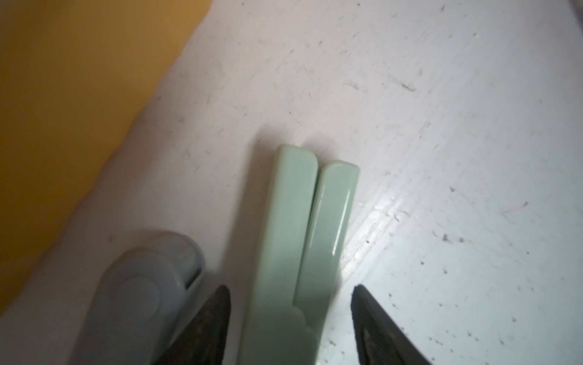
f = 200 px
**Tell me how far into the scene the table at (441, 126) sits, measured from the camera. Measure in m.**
about 0.11 m

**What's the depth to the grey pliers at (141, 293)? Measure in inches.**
about 3 in

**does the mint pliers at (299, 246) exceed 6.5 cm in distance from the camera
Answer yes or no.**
yes

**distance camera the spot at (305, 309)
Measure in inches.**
about 3 in

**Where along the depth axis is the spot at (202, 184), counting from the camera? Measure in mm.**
about 102 mm

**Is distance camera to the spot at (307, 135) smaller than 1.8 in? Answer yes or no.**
no

